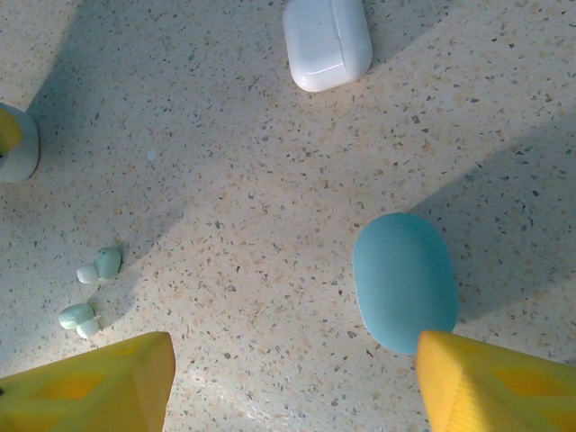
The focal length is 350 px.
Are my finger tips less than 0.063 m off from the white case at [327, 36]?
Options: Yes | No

No

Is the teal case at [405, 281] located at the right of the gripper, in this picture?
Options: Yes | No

Yes

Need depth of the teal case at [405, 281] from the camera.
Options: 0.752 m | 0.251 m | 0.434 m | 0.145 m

0.145 m

